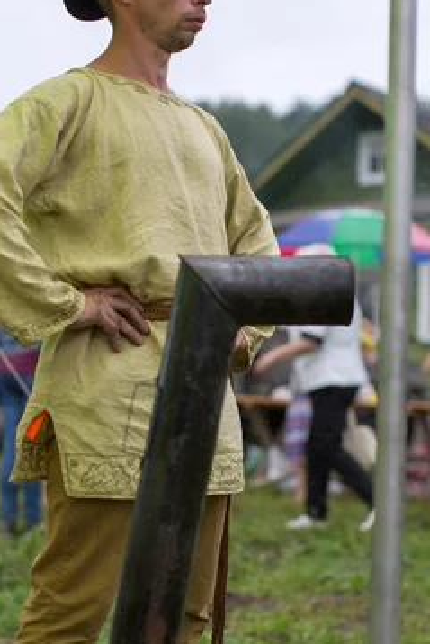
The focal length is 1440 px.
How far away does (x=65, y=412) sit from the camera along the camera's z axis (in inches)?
109

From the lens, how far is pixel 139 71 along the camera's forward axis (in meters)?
2.95

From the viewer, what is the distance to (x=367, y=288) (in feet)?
54.6

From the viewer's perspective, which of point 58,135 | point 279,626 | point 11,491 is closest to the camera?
point 58,135

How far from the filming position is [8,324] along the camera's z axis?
268 cm

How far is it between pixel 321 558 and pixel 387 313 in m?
6.00

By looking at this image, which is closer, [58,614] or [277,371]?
[58,614]

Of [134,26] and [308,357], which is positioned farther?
[308,357]

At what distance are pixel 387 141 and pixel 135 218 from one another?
781mm

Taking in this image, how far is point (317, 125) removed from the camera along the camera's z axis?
23301 millimetres

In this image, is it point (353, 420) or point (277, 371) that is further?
point (277, 371)

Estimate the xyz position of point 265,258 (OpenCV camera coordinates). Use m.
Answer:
(0.08, -0.10, 2.23)

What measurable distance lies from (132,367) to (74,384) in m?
0.12

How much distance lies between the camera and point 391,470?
207 cm

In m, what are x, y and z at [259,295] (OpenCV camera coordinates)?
(0.07, -0.04, 2.20)

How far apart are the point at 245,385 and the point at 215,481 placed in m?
12.8

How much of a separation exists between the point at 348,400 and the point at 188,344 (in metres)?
7.13

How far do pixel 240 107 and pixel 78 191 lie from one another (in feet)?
8.92

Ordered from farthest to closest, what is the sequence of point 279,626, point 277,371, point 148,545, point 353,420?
point 277,371 → point 353,420 → point 279,626 → point 148,545

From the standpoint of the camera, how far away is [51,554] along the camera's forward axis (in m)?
2.81

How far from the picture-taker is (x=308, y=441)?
915 cm

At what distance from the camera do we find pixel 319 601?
6562 mm

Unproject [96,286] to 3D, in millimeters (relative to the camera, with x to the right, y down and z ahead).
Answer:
(-230, -68, 2790)
